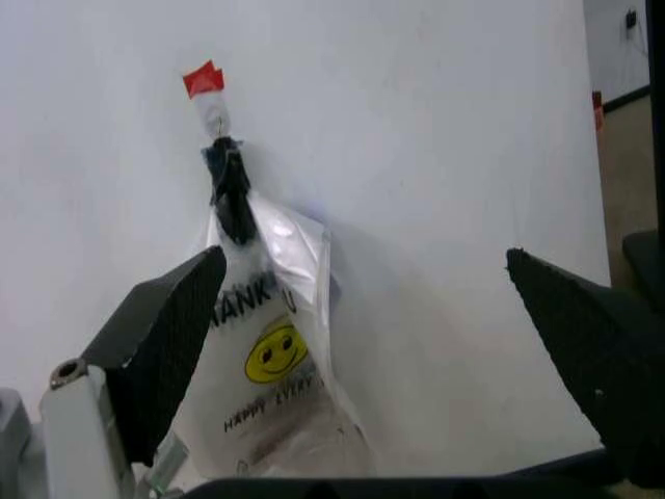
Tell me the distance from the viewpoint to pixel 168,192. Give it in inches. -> Roughly 20.9 inches from the viewpoint.
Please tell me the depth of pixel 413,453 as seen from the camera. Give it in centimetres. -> Depth: 59.3 centimetres.
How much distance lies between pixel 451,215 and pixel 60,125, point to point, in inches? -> 24.2 inches or so.
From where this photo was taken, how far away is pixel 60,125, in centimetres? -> Roughly 52.3 centimetres.
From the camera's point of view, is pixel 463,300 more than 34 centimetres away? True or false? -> true
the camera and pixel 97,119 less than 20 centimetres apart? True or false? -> false
